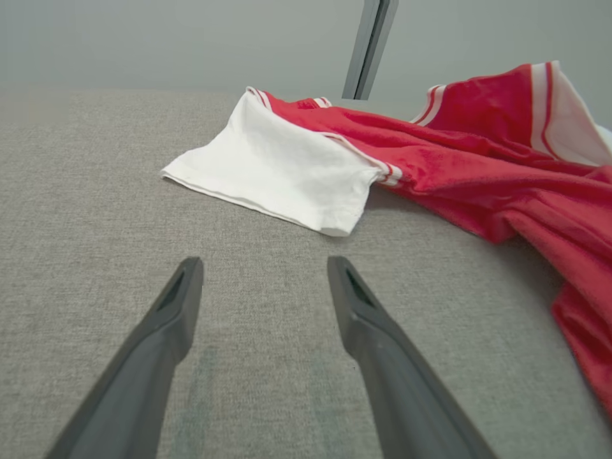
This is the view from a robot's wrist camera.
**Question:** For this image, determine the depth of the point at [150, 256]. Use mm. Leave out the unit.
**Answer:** 155

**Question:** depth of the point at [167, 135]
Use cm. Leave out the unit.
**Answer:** 25.0

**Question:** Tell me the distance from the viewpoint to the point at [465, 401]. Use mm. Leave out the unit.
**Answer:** 137

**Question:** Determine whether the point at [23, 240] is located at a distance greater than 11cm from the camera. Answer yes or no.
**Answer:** Yes.

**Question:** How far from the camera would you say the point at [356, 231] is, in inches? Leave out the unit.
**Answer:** 7.7

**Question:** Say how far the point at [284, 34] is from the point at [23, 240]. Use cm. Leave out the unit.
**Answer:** 59.6

